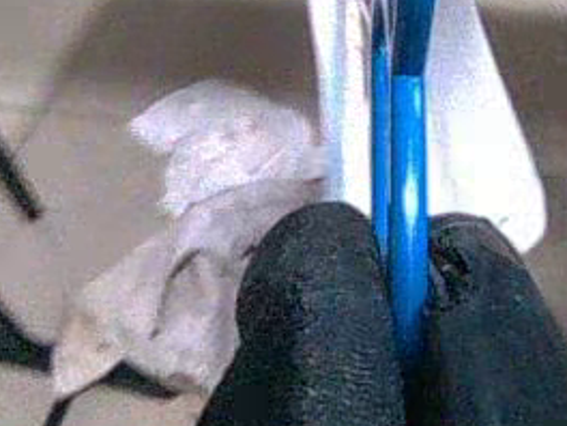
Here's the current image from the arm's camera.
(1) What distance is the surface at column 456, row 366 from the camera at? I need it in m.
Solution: around 0.068m
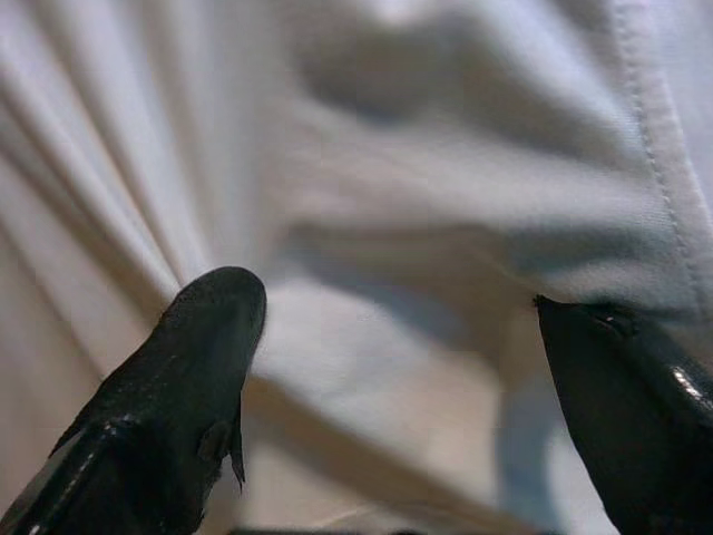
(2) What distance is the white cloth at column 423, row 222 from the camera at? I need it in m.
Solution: around 0.086m
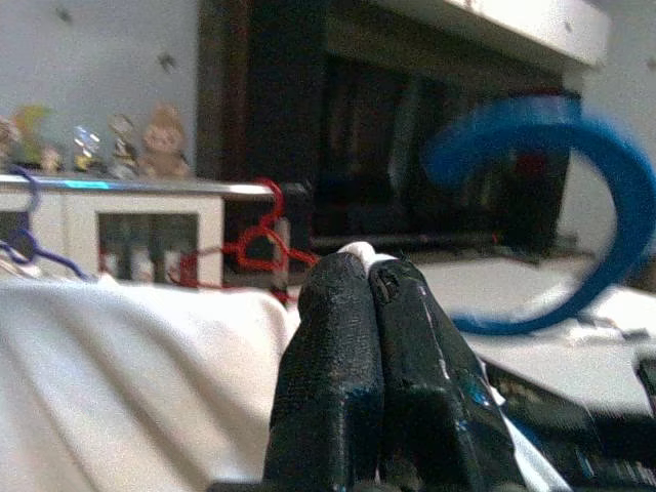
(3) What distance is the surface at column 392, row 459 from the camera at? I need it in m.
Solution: around 0.061m
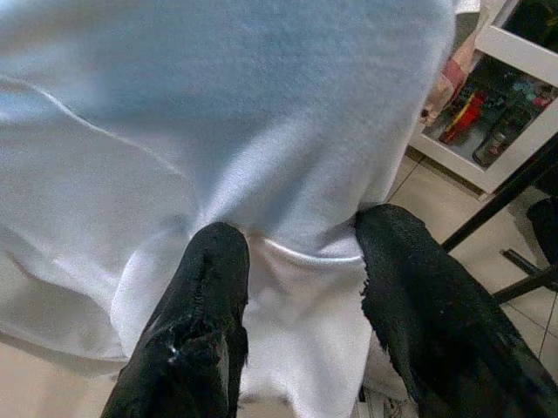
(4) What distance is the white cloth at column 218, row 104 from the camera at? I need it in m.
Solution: around 0.075m
